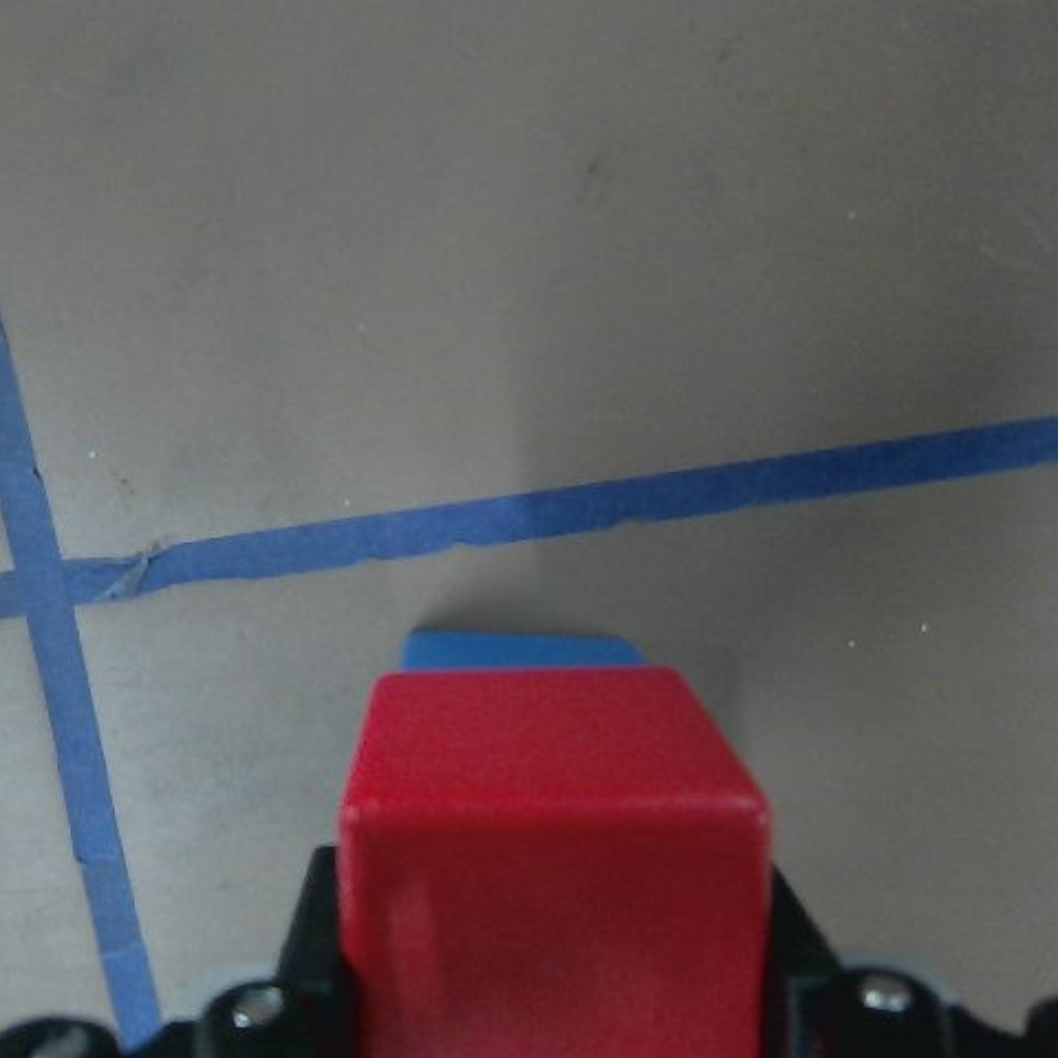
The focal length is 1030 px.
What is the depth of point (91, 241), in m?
0.20
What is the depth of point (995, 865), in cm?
22.7
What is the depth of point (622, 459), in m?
0.21
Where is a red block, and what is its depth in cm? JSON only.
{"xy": [556, 832], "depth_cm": 11.6}
